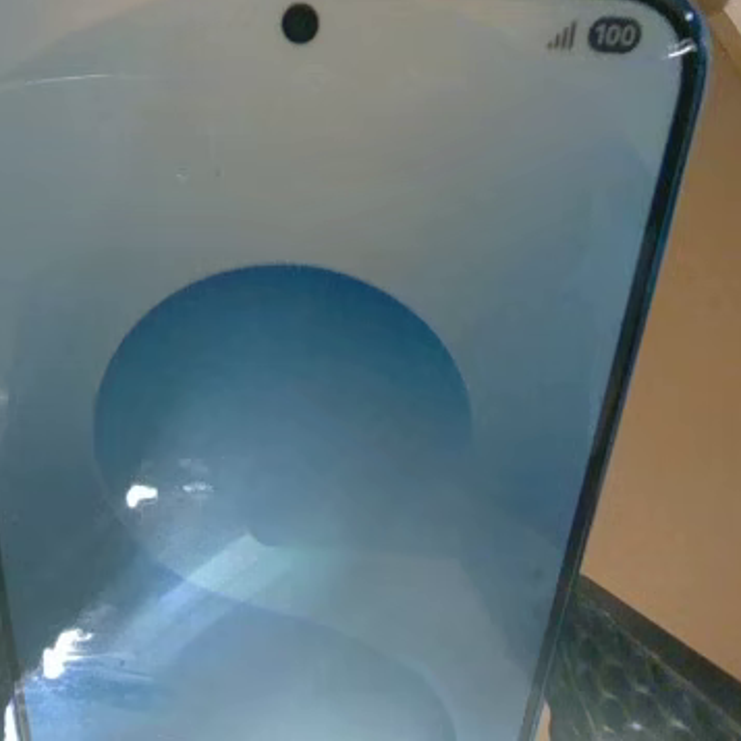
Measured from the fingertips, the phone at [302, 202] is 6 centimetres away.
